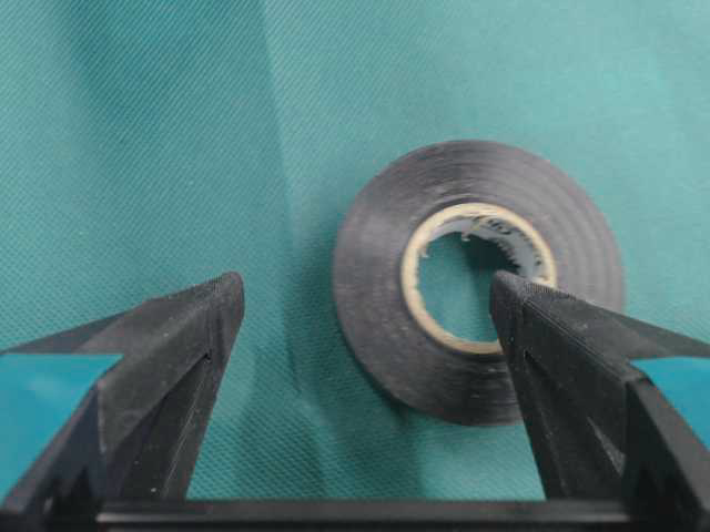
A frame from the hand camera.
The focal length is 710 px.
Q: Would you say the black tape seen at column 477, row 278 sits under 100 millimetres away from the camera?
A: No
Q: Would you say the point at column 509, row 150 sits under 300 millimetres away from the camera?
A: Yes
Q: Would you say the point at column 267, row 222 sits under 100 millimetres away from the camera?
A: No
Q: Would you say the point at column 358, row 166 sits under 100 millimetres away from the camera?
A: No
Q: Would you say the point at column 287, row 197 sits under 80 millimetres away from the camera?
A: No
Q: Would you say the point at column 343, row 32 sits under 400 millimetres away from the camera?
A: Yes
